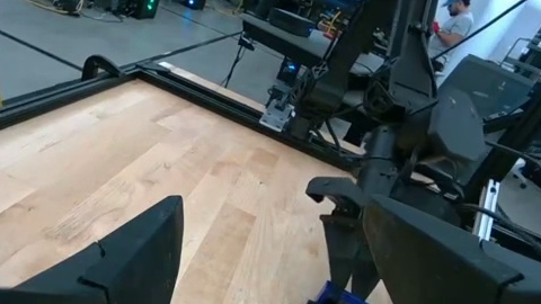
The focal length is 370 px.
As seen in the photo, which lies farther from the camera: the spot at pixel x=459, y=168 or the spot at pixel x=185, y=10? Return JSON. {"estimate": "spot at pixel x=185, y=10"}
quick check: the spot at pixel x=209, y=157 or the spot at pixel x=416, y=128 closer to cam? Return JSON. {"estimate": "spot at pixel x=416, y=128"}
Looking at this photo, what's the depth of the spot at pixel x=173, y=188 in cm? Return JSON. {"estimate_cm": 47.8}
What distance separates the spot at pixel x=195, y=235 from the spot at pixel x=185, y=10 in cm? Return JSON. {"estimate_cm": 560.1}
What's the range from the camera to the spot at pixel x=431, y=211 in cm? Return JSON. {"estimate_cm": 37.0}
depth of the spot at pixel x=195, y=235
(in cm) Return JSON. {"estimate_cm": 42.0}
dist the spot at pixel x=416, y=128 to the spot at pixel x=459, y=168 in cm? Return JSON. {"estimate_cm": 5.5}
